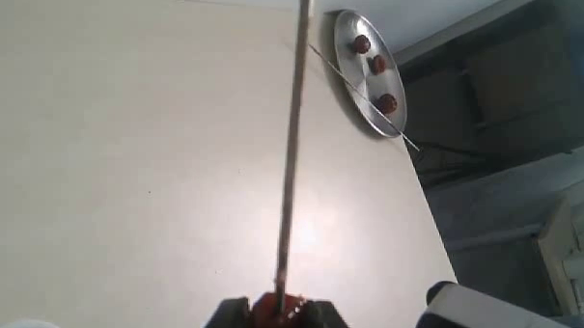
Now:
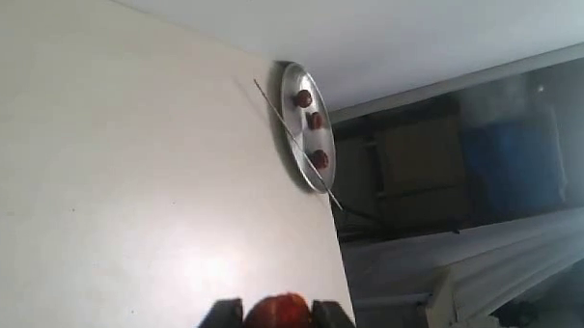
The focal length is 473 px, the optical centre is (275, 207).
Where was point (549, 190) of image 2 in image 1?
out of view
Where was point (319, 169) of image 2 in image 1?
[387, 113]
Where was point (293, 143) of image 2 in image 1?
[354, 93]
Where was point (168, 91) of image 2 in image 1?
[219, 69]
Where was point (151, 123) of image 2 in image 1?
[207, 103]
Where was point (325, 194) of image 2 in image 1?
[399, 137]
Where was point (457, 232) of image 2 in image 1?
[569, 152]
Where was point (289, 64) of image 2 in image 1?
[340, 12]
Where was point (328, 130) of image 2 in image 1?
[394, 71]
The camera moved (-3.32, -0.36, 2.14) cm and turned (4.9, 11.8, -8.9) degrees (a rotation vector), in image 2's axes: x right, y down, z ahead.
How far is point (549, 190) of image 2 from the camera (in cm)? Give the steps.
Match in image 1: out of view, so can't triangulate
Depth ≈ 287.5 cm
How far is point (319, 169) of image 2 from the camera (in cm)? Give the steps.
Match in image 1: (387, 113)
Lens distortion: small
With the camera's turn undone = (387, 113) rotated by (-4.9, -11.8, 8.9) degrees = (297, 167)
Parallax in x = 297 − 319 = -22 px
Pixels from centre = 297 − 275 = 22 px
Depth = (focal length × move right − pixels from centre × move ahead) ÷ parallax = (473 × (-3.32) − 22 × 2.14) ÷ (-22) = (-1570.36 − 47.08) ÷ (-22) = -1617.44 ÷ (-22) = 73.5 cm
